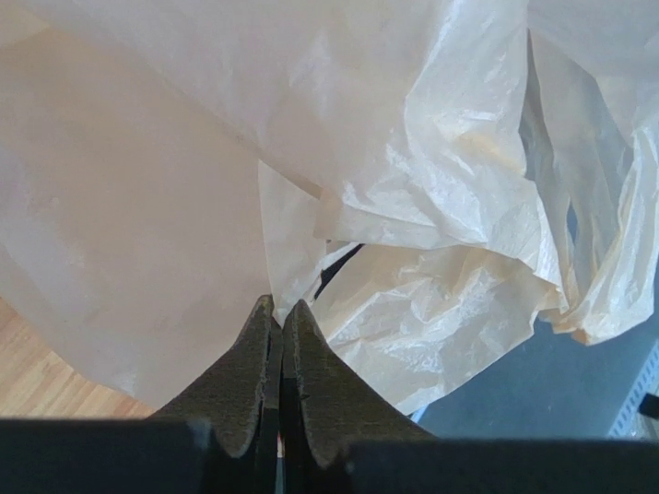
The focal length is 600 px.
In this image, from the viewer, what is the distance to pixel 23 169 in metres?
0.21

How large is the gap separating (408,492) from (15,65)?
224mm

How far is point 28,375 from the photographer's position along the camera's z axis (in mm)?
254

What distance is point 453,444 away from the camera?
34mm

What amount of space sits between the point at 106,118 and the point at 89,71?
1.7cm

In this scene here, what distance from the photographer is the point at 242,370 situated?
95 mm

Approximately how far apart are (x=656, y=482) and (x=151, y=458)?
1.04 inches

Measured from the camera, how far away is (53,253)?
21.5 cm

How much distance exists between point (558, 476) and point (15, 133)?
0.739 ft

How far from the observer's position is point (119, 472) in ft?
0.10

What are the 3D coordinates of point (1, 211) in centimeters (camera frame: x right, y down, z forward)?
(-12.3, -1.3, 21.4)

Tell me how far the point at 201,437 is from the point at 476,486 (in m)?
0.02

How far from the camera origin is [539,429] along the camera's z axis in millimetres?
592

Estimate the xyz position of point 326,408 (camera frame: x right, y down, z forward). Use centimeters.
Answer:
(-0.1, 2.2, 8.1)

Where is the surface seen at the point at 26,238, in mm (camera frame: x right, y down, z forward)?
(-114, -3, 215)

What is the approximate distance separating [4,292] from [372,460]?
0.750ft

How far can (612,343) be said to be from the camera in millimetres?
664

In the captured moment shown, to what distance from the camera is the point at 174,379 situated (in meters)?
0.20
